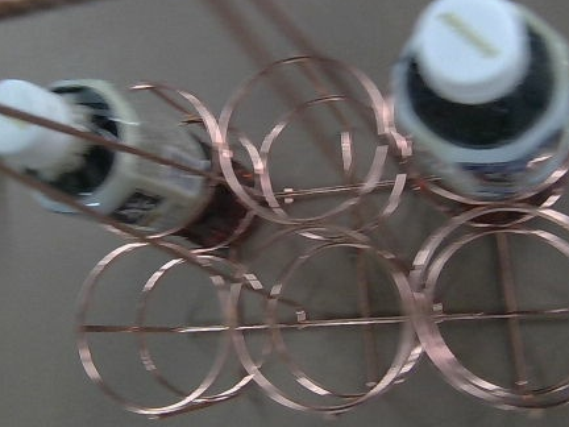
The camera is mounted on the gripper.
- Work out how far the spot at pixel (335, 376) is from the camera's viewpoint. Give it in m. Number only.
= 0.376
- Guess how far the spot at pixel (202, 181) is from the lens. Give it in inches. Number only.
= 13.0
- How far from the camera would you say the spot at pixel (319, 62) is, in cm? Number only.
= 42.9
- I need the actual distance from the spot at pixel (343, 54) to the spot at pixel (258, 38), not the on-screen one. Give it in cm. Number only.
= 6.5
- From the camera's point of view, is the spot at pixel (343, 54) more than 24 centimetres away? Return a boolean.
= true
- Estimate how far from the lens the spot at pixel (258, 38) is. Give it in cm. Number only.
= 45.0
